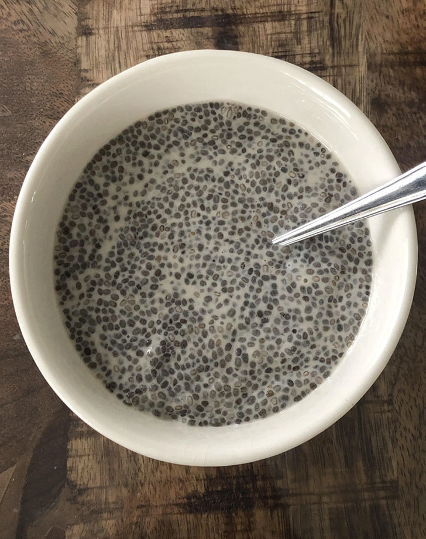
From the camera's point of view, is the white ceramic bowl more than 490 millimeters away?
A. No B. Yes
A. No
Estimate depth: the bowl rim.
A. 612 millimeters B. 373 millimeters C. 139 millimeters D. 228 millimeters
D. 228 millimeters
how far is it the white ceramic bowl near 136,106 to the bowl rim near 21,248
A. 95 millimeters B. 33 millimeters C. 56 millimeters
C. 56 millimeters
How far would I have to move to get from the surface at 373,404 to the surface at 81,42 in a straight line?
A. 150 millimeters B. 71 millimeters
A. 150 millimeters
Straight-line distance, the surface at 232,88 to the surface at 352,304?
A. 76 millimeters B. 46 millimeters
A. 76 millimeters
